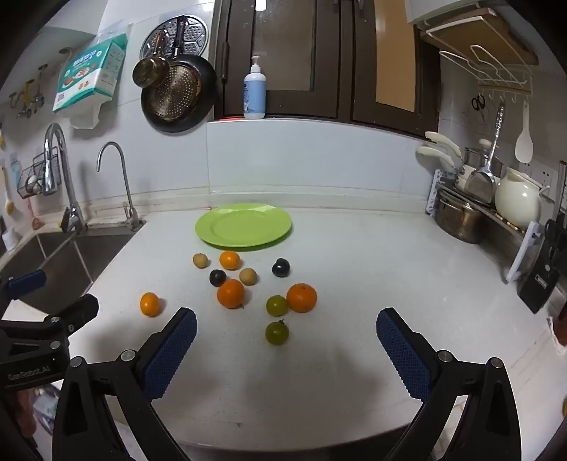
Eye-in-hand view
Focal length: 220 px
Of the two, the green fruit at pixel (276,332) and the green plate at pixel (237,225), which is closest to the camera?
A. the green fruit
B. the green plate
A
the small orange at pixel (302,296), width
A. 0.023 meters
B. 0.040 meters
B
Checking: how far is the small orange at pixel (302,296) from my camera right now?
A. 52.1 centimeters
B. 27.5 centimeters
B
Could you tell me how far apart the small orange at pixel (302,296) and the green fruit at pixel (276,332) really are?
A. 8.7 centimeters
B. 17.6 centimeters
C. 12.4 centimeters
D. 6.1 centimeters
D
